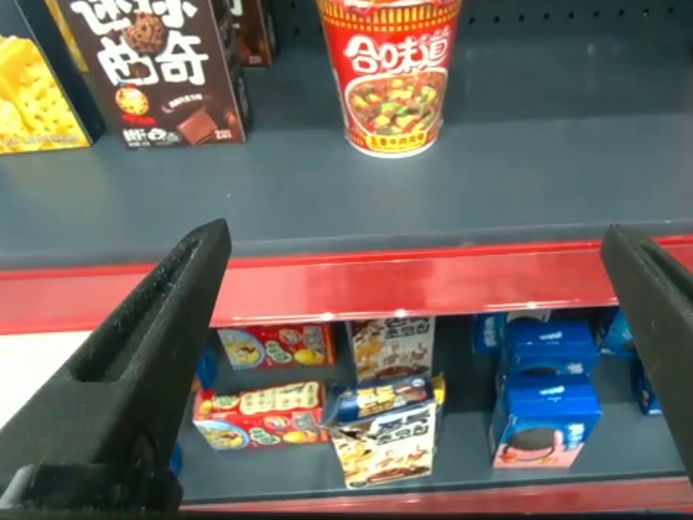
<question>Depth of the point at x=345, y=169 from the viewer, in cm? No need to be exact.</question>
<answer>about 33 cm</answer>
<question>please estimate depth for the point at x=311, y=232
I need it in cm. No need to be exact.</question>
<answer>about 28 cm</answer>
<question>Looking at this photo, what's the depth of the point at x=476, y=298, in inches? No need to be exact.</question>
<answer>about 11 in</answer>
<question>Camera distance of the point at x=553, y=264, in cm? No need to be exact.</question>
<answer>about 27 cm</answer>
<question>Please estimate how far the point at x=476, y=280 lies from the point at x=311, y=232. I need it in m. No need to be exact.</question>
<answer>about 0.10 m</answer>
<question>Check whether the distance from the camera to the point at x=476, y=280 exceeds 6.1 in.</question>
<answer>yep</answer>
